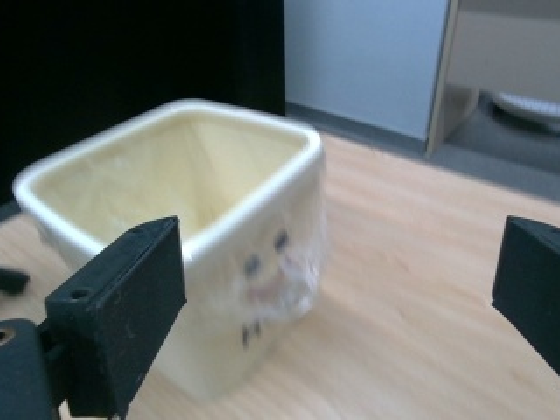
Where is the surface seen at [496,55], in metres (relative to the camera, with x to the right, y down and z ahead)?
(0.751, -0.539, 1.265)

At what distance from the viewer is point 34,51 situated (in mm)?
1134

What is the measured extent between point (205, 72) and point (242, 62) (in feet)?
0.48

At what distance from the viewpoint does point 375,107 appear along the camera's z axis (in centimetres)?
165.3

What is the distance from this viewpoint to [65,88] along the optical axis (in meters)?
1.22

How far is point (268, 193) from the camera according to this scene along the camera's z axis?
217 millimetres

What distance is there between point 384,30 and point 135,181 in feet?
4.62

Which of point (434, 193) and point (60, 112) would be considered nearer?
point (434, 193)

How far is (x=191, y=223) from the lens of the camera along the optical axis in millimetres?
383

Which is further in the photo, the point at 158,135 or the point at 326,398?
the point at 158,135

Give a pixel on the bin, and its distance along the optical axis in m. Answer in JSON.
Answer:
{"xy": [258, 263], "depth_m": 0.239}

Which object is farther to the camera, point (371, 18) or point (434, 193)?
point (371, 18)

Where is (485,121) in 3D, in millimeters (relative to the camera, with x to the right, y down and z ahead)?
(1015, -436, 1804)

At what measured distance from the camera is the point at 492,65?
1.29m

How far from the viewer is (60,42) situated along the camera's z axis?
1.16m

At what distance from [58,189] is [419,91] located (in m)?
1.48

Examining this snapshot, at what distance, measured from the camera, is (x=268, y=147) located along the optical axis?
11.83 inches

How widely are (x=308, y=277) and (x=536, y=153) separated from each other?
1705mm
